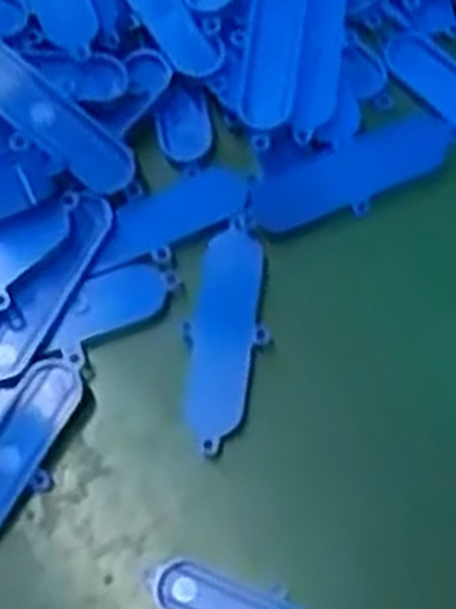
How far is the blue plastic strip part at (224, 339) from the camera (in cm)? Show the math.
Edge pixels: (230, 223), (221, 446)
True size ≈ 5.5 cm
Size in pixels = sqrt((230 - 221)^2 + (446 - 223)^2) = 223 px
Focal length ≈ 1170 px
Depth = focal length * true size / size in pixels = 1170 * 5.5 / 223 = 28.9 cm
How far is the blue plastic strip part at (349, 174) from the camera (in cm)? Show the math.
Edge pixels: (249, 220), (452, 133)
True size ≈ 5.7 cm
Size in pixels = sqrt((452 - 249)^2 + (220 - 133)^2) = 221 px
Depth = focal length * true size / size in pixels = 1170 * 5.7 / 221 = 30.2 cm
